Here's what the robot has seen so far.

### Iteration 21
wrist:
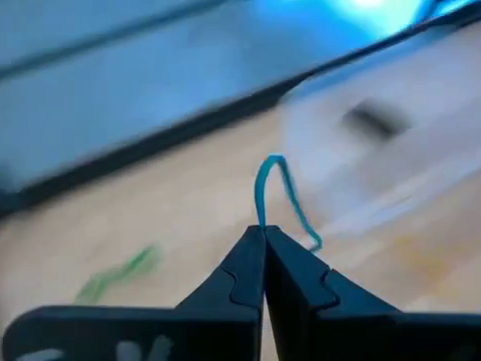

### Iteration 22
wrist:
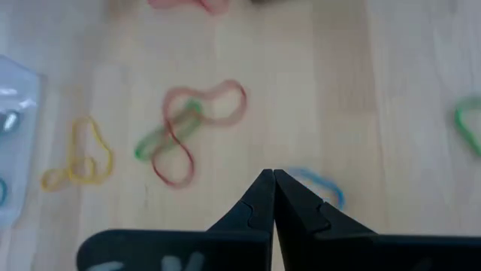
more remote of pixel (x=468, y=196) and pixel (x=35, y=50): pixel (x=35, y=50)
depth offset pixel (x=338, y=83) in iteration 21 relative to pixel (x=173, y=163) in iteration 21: 0.09 metres
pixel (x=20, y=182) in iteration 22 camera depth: 0.26 metres
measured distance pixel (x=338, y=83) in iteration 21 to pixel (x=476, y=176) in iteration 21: 0.19 metres
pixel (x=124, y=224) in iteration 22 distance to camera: 0.23 metres
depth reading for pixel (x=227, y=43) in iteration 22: 0.24 metres
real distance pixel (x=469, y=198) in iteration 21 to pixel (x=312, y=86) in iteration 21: 0.22 metres
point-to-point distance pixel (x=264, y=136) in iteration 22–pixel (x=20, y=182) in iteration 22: 0.26 metres
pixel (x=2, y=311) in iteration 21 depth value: 0.25 metres
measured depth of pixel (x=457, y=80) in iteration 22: 0.19 metres
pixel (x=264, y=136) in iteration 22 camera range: 0.21 metres
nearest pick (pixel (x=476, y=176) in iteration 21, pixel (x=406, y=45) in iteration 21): pixel (x=476, y=176) in iteration 21
